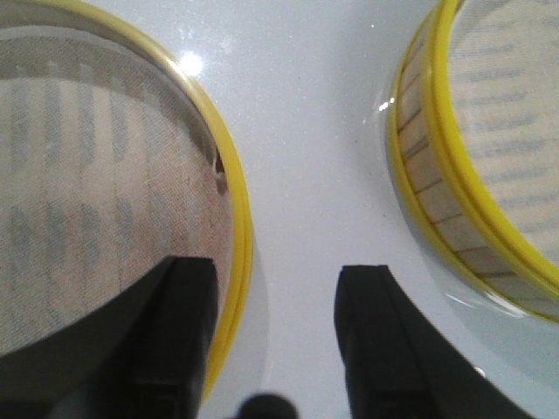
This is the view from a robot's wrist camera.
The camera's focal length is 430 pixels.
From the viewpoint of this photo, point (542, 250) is 8.6 in away.
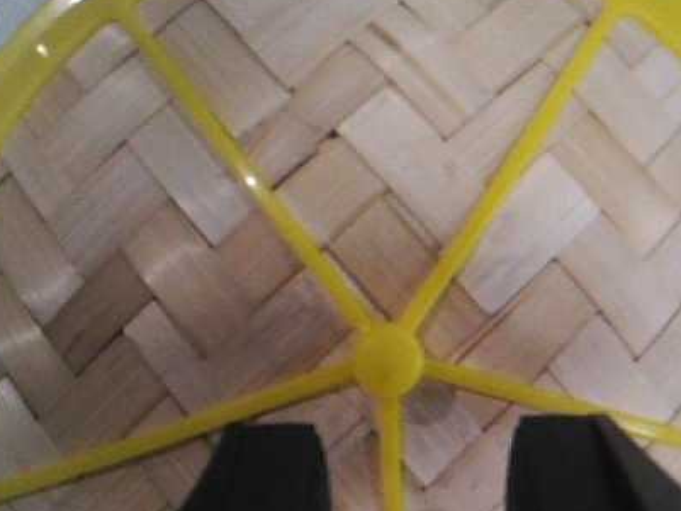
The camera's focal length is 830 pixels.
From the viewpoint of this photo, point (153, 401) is 6.8 in away.
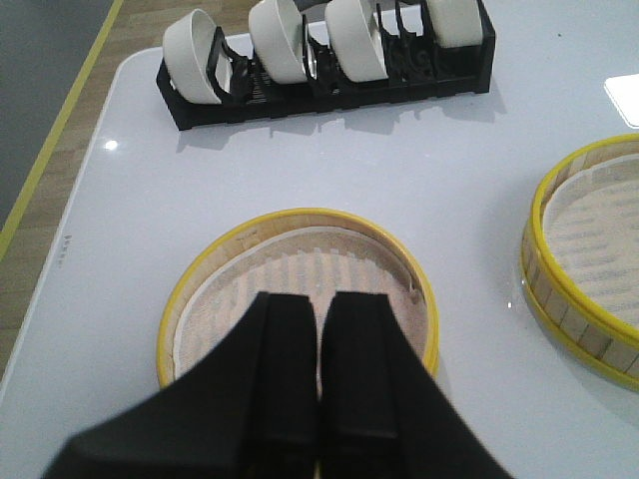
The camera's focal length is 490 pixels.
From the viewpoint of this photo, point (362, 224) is 17.0 in away.
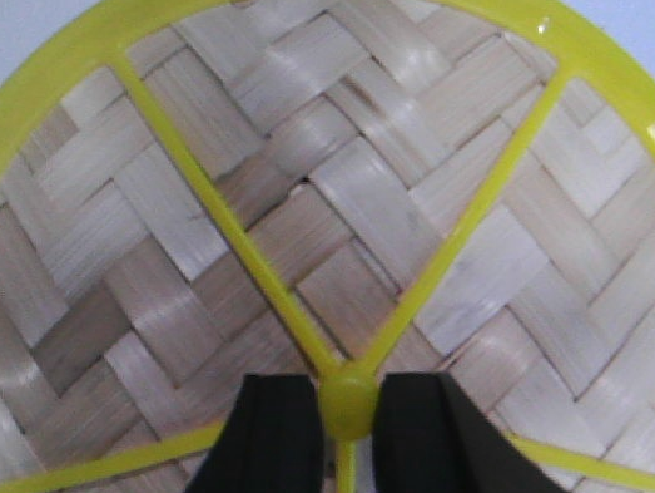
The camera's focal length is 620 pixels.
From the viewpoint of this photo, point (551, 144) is 5.7 in away.
